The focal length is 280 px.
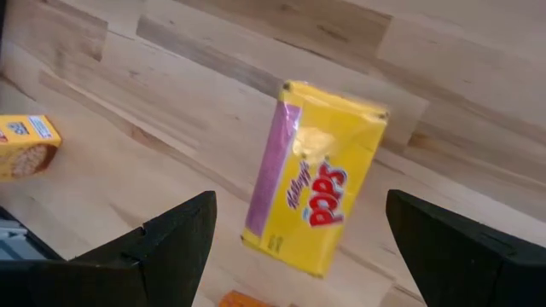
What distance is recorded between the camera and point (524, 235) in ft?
0.606

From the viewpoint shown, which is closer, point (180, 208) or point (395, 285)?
point (180, 208)

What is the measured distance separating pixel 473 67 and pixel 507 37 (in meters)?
0.024

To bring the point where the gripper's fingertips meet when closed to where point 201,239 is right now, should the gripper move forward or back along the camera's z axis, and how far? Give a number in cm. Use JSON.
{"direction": "back", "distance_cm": 1.8}

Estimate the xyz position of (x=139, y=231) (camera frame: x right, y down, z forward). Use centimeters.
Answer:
(-3.7, 2.0, 7.2)

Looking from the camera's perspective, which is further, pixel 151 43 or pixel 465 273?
pixel 151 43

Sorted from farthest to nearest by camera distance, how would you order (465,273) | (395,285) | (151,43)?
1. (151,43)
2. (395,285)
3. (465,273)

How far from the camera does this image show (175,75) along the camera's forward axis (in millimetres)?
271

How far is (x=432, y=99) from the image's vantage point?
0.637 ft

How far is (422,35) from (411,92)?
0.129 ft

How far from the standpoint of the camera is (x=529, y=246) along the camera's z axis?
0.062 meters

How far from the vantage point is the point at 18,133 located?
0.307m

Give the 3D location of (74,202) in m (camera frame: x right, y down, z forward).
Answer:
(-0.263, 0.063, 0.352)

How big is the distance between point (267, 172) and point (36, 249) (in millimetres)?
469

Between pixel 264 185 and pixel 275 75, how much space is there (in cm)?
14.7

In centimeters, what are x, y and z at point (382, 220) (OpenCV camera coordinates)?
(8.2, 5.3, 21.7)

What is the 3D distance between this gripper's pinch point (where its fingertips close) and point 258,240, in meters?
0.025

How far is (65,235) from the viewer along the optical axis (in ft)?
1.208

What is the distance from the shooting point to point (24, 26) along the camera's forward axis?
13.56 inches

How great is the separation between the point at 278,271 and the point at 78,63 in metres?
0.322

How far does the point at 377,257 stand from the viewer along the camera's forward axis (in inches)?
8.75

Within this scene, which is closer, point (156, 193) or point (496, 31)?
point (496, 31)

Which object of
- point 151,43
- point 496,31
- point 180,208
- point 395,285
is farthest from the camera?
point 151,43

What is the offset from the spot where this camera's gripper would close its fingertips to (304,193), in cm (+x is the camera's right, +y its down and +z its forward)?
(-0.1, -0.4, -0.7)

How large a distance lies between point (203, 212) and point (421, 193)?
0.568 ft

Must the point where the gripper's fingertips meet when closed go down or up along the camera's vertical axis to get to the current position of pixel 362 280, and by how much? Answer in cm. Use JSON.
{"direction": "down", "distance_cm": 8.7}

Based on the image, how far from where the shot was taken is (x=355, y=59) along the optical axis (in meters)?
0.210
